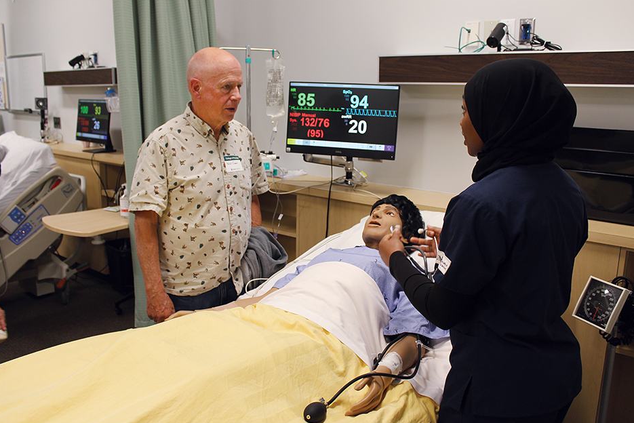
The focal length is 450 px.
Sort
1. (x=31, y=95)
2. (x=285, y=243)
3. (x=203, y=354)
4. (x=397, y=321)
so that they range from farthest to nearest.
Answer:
(x=31, y=95)
(x=285, y=243)
(x=397, y=321)
(x=203, y=354)

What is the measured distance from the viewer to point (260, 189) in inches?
89.9

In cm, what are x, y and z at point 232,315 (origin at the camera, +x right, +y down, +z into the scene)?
(-27, 33, 143)

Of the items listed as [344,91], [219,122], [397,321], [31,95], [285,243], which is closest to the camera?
[397,321]

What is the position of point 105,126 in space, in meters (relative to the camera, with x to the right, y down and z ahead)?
(-1.89, -0.76, 4.04)

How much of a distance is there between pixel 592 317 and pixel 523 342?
2.34 ft

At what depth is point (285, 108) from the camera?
10.7ft

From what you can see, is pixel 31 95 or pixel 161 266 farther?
pixel 31 95

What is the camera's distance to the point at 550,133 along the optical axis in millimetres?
964

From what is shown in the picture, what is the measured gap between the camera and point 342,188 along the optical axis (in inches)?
107

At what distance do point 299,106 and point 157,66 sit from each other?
2.73 feet

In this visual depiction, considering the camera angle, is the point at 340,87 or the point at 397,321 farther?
the point at 340,87

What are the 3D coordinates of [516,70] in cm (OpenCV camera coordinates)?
(43, -30, 95)

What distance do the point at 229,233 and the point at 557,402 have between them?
1352mm

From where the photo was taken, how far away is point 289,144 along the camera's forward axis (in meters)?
2.76

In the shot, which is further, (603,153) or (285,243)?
(285,243)

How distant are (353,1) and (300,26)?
1.45ft

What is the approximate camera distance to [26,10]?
5.27 m

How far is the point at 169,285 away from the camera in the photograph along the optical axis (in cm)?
190

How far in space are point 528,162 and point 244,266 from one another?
1.41 meters

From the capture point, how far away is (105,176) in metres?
4.02

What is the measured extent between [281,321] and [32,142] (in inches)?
114

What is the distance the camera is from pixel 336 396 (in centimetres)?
123
